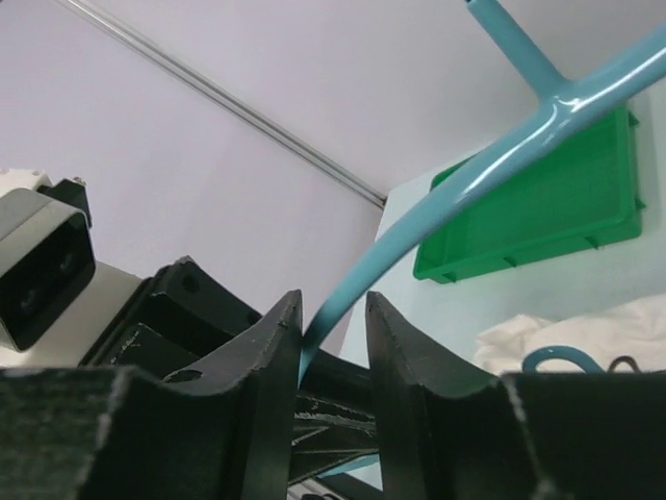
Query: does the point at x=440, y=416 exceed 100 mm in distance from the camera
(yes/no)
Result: no
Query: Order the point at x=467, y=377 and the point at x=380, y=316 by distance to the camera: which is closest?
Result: the point at x=467, y=377
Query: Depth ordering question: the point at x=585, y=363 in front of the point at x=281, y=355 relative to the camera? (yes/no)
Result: no
